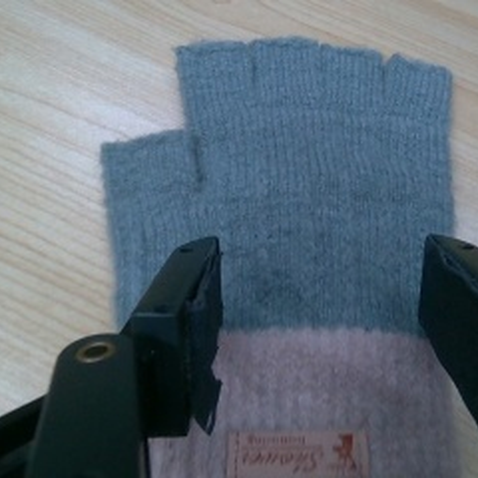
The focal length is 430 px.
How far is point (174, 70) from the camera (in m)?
0.156
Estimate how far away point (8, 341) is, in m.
0.121
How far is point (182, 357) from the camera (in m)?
0.068
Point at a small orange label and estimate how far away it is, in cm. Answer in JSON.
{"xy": [267, 453], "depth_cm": 10.1}
